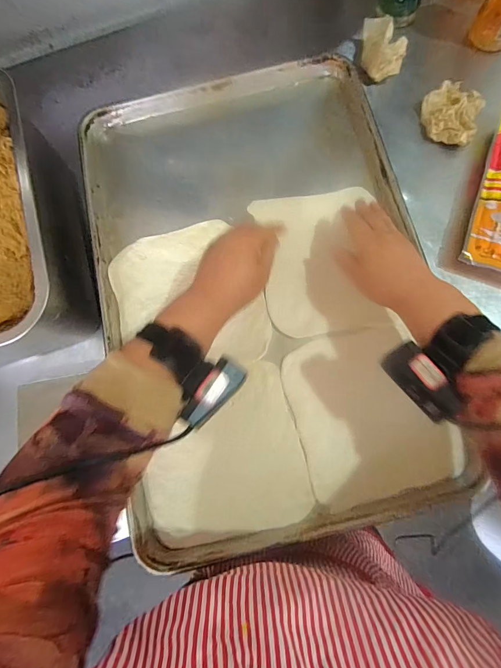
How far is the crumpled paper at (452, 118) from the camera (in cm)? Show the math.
Edge pixels: (450, 80), (450, 147)
Real size ≈ 10.4 cm
Size in pixels = 147 − 80 = 67 px
Focal length ≈ 350 px
Depth = focal length × real size / size in pixels = 350 × 10.4 / 67 = 54.3 cm
